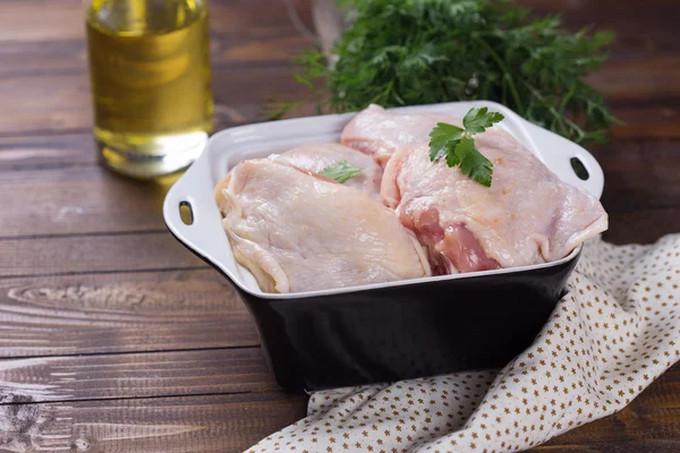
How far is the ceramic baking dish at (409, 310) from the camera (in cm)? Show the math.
Opposite edges: (165, 225), (603, 175)
Real size ~ 24.8 cm
Size in pixels = sqrt((603 - 165)**2 + (225 - 175)**2) = 441 px
Focal length ~ 1790 px
Distance = focal length * real size / size in pixels = 1790 * 24.8 / 441 = 100.7 cm
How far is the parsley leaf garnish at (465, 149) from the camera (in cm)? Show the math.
Opposite edges: (484, 106), (485, 186)
Real size ~ 4.6 cm
Size in pixels = sqrt((485 - 484)**2 + (186 - 106)**2) = 80 px
Distance = focal length * real size / size in pixels = 1790 * 4.6 / 80 = 102.9 cm
